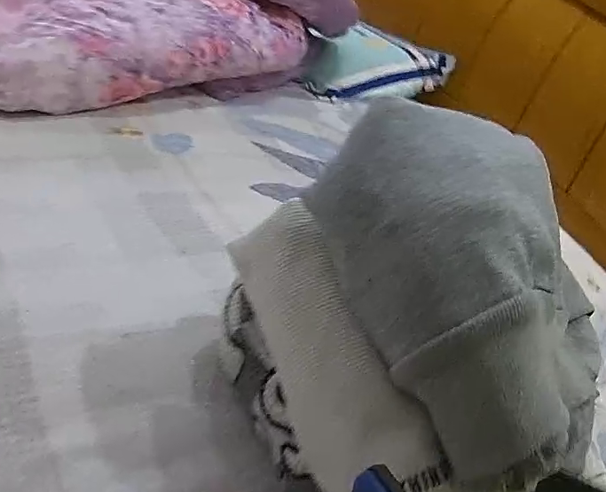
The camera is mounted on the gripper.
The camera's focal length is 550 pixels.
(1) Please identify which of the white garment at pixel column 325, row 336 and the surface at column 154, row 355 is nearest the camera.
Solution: the white garment at pixel column 325, row 336
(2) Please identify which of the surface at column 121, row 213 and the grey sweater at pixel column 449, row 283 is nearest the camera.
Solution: the grey sweater at pixel column 449, row 283
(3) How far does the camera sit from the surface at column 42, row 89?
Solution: 63.6 centimetres
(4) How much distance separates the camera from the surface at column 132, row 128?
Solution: 67.2 centimetres
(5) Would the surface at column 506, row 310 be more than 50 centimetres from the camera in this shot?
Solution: no
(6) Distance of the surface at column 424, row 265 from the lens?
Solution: 26.2 centimetres
